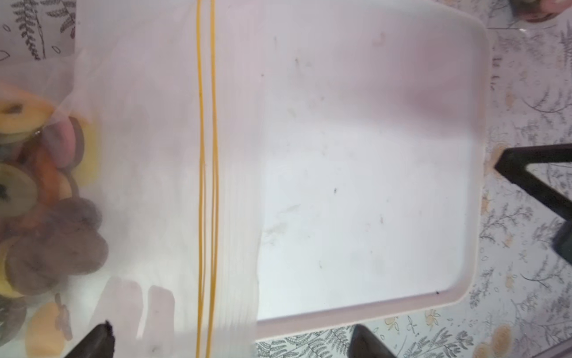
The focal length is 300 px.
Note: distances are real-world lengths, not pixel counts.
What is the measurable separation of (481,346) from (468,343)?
0.087 ft

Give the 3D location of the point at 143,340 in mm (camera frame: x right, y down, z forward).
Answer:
(-95, 100, 187)

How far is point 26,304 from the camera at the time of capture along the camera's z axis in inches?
5.15

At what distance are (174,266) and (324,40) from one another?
0.654ft

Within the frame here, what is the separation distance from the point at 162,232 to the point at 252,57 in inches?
5.21

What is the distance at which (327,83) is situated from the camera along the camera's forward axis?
249 mm

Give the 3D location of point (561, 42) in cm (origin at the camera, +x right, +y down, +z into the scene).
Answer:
(33.8, -16.2, 43.6)

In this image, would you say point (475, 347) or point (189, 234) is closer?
point (189, 234)

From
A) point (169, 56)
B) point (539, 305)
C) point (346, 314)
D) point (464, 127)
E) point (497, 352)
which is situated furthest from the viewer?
point (539, 305)

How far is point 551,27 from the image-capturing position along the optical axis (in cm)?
42.3

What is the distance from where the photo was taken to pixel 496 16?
0.365 meters

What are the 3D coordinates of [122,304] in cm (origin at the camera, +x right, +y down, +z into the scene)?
(-10.5, 7.5, 17.7)

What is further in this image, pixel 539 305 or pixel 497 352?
pixel 539 305

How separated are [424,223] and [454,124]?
101 millimetres

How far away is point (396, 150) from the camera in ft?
0.968

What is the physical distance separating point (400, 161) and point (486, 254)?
17.3 cm

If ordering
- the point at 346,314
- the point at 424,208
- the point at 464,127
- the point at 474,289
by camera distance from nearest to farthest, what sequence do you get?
the point at 346,314 → the point at 424,208 → the point at 464,127 → the point at 474,289

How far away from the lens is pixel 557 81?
0.437m

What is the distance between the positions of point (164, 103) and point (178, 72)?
22 millimetres

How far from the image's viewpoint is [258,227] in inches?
8.87

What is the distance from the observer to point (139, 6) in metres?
0.171

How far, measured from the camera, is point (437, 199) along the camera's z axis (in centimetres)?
32.9

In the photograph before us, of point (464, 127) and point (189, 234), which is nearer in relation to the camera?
point (189, 234)
